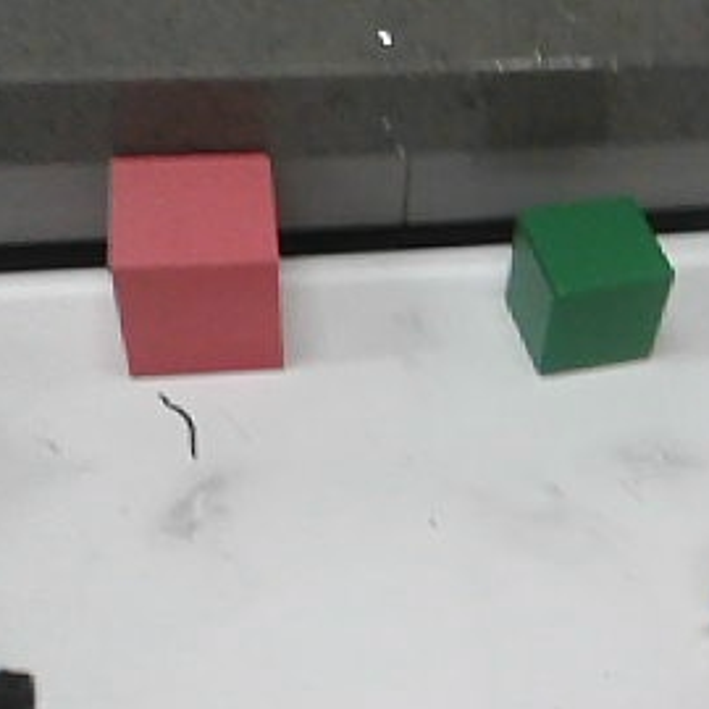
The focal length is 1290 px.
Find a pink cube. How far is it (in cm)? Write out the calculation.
Pixel: (195, 229)
Edge pixels: (189, 155), (198, 370)
Size in the image = √((198 - 189)² + (370 - 155)²) = 215 px
Actual size ≈ 8.1 cm
Distance from the camera = focal length × actual size / size in the image = 1290 × 8.1 / 215 = 48.6 cm
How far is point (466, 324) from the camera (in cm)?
53.0
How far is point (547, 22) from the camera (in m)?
0.502
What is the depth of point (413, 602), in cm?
44.5
